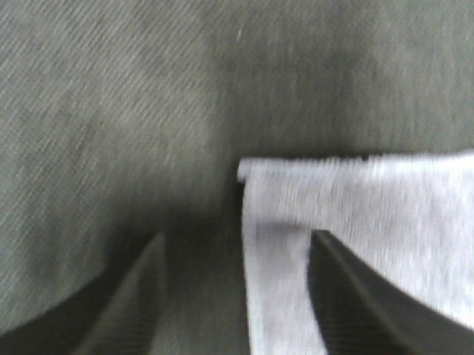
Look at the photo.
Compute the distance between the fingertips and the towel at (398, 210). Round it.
0.06 metres
